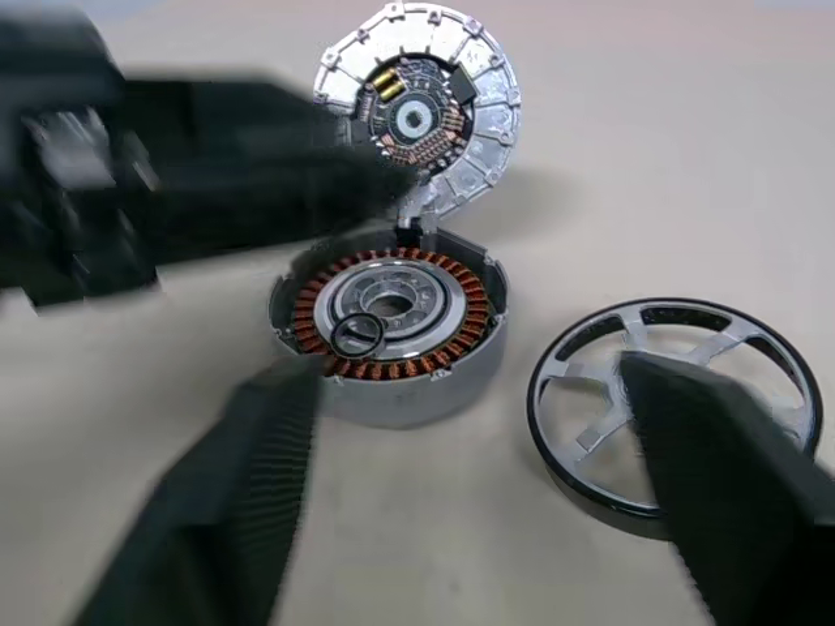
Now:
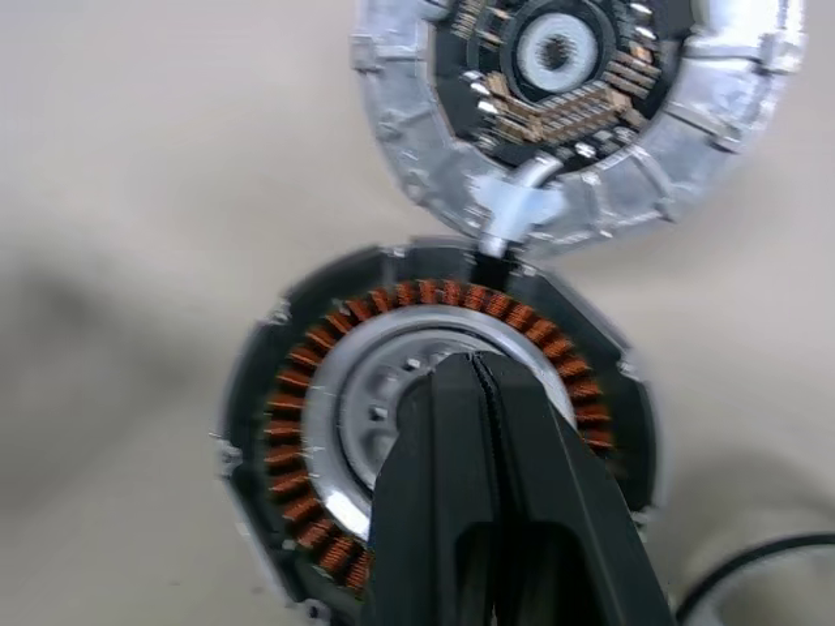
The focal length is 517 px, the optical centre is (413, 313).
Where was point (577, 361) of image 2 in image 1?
[463, 269]
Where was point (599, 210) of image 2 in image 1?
[456, 190]
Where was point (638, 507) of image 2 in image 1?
[503, 315]
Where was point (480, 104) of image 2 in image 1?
[382, 152]
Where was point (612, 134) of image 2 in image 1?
[452, 152]
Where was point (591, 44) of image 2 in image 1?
[429, 112]
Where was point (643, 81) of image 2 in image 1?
[459, 123]
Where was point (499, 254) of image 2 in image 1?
[409, 227]
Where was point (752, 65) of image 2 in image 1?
[505, 105]
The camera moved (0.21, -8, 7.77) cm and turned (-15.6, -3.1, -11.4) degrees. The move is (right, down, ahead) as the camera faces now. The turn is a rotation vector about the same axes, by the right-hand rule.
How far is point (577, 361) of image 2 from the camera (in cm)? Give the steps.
Same point in image 1: (463, 269)
Lens distortion: small
Without the rotation = (463, 269) rotated by (15.6, 3.1, 11.4) degrees = (518, 135)
Parallax in y = 135 - 361 = -226 px
Pixels from centre = 135 - 313 = -178 px
Depth = (focal length * move down - pixels from centre * move ahead) / parallax = (517 * (-8) - (-178) * 7.77) / (-226) = (-4136 - (-1383.06)) / (-226) = -2752.94 / (-226) = 12.2 cm
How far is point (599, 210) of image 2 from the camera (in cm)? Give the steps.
Same point in image 1: (456, 190)
Lens distortion: small
Without the rotation = (456, 190) rotated by (15.6, 3.1, 11.4) degrees = (532, 42)
Parallax in y = 42 - 210 = -168 px
Pixels from centre = 42 - 313 = -271 px
Depth = (focal length * move down - pixels from centre * move ahead) / parallax = (517 * (-8) - (-271) * 7.77) / (-168) = (-4136 - (-2105.67)) / (-168) = -2030.33 / (-168) = 12.1 cm
